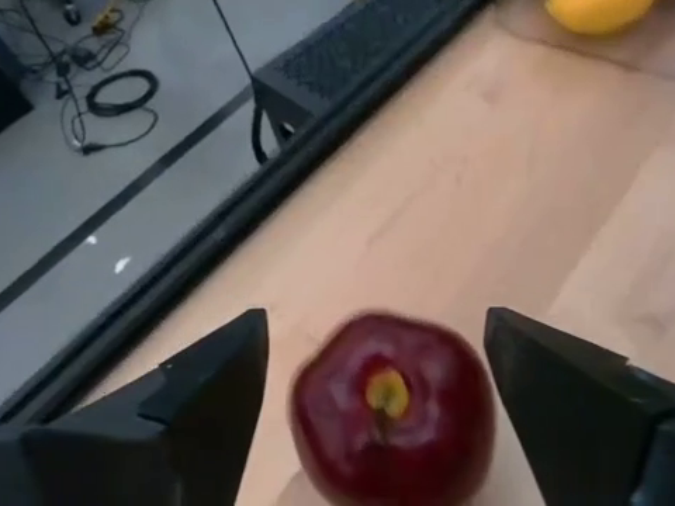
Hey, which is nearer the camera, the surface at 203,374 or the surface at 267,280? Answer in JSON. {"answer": "surface at 203,374"}
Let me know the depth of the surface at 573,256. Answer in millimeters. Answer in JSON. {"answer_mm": 235}
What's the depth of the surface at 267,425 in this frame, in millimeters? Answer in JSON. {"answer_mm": 213}
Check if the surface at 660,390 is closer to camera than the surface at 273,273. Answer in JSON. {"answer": true}
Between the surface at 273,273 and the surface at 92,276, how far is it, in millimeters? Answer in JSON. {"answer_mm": 1326}
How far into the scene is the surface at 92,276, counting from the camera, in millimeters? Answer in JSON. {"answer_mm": 1375}
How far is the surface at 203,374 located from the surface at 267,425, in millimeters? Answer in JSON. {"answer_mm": 155}
